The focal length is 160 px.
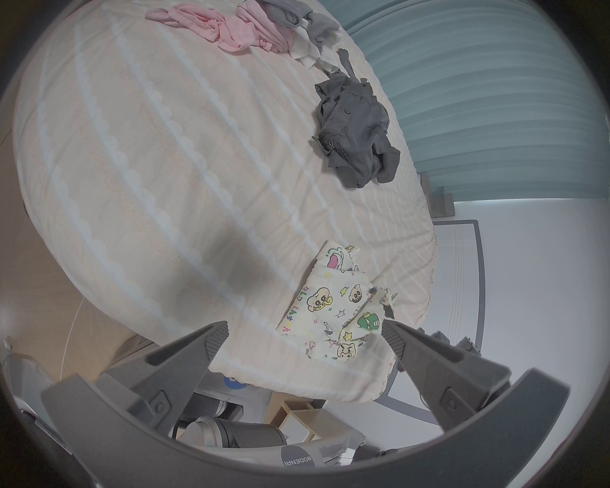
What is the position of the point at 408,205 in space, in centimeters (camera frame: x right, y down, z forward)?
(55.3, -20.6, 77.5)

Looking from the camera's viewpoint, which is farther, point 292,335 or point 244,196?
point 292,335

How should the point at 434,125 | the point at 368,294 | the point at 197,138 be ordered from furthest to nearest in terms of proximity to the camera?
the point at 434,125 → the point at 368,294 → the point at 197,138

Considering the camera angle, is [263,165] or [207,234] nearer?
[207,234]

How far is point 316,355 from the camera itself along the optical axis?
0.275 metres

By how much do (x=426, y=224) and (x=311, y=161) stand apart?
0.884 m

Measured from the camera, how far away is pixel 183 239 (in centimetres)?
16.0

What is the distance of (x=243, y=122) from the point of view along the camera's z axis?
0.670 ft

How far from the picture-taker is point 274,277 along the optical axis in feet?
0.795

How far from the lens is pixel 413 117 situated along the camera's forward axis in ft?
3.153

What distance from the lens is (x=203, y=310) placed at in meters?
0.173

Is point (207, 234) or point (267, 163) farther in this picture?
point (267, 163)

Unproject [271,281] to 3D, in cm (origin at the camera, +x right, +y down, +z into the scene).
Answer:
(-4.9, 5.5, 23.9)

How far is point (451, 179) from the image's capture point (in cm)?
118.9

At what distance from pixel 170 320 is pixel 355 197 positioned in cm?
43.3

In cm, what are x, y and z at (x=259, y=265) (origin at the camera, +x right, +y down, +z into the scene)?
(-6.4, 3.1, 22.7)

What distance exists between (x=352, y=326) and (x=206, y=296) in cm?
28.3

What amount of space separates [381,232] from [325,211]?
27.5 cm

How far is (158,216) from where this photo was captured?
0.463ft

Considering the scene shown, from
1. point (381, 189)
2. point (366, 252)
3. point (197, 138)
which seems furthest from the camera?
point (381, 189)

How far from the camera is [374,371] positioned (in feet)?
1.716

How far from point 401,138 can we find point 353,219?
3.001 feet

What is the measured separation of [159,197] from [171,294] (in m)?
0.110
